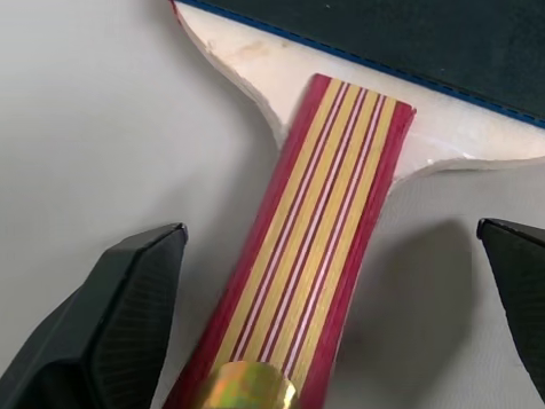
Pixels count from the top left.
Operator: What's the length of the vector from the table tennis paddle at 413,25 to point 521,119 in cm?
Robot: 3.8 cm
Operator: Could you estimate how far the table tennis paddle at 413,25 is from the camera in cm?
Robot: 12.0 cm
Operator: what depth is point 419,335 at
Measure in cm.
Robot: 10.1 cm
